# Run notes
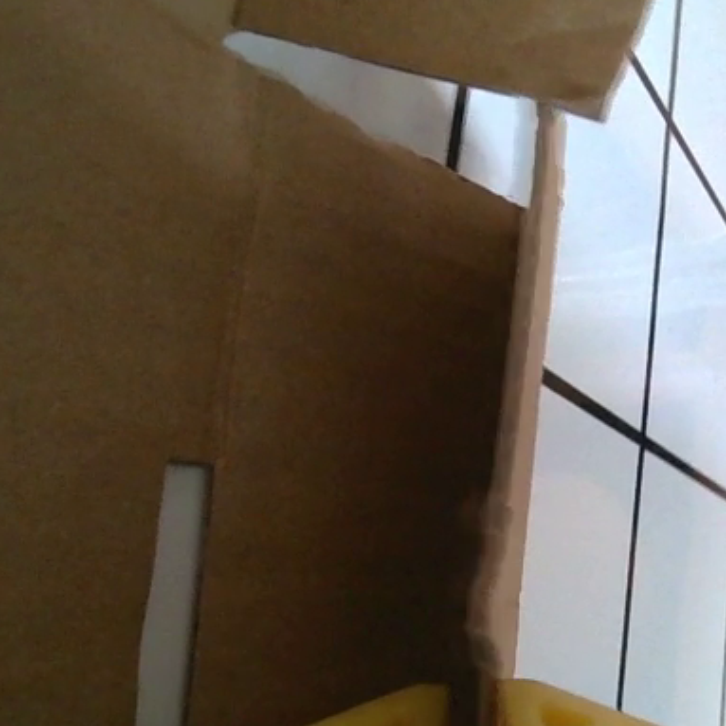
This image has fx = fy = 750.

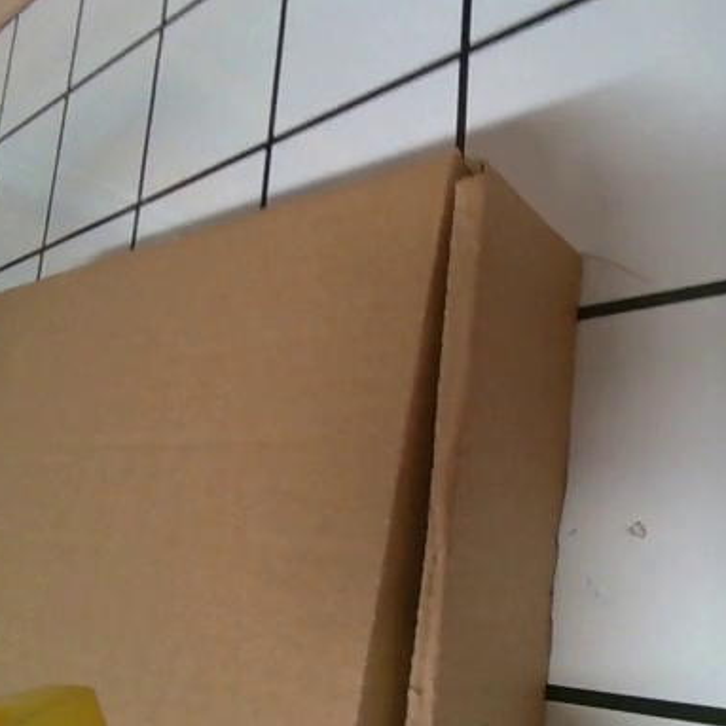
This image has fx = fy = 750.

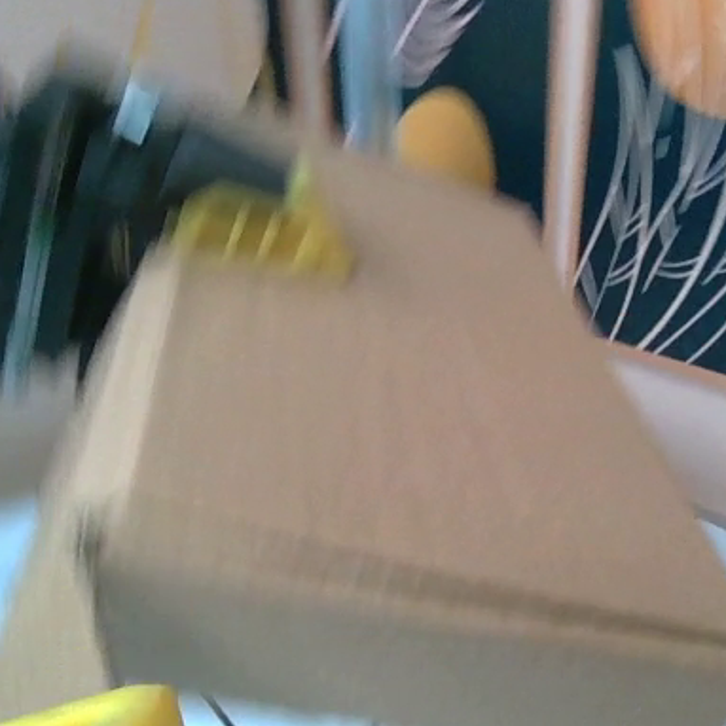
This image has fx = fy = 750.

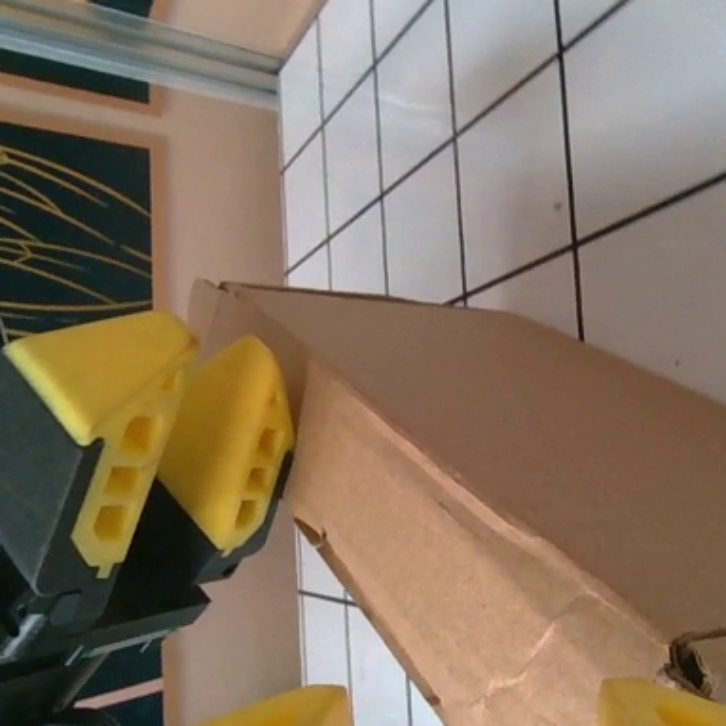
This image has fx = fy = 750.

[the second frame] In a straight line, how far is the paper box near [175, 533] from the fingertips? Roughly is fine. I estimate 135 millimetres.
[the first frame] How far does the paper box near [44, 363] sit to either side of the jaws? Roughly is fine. 43 millimetres left to line up with the paper box near [44, 363].
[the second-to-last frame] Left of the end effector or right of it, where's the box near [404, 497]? Left for the box near [404, 497].
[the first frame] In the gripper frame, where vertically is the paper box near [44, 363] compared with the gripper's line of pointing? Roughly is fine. It's 47 millimetres up.
